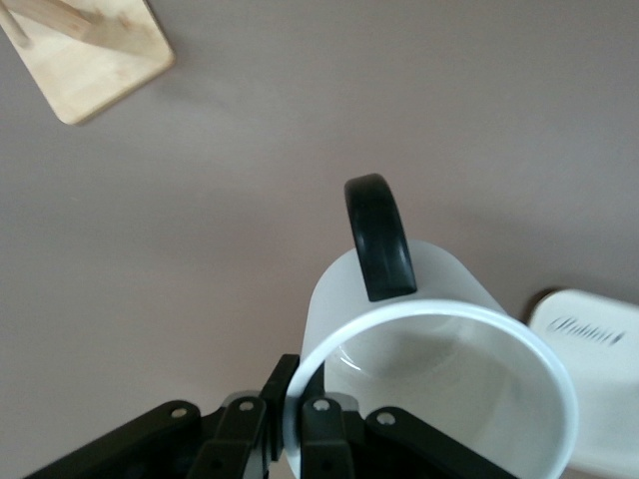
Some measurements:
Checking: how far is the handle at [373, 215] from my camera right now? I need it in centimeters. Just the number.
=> 12
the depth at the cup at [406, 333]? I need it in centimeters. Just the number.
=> 20
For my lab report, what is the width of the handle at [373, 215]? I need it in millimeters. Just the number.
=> 15
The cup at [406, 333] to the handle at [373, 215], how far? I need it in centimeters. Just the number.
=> 10
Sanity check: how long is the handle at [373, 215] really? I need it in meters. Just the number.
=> 0.04
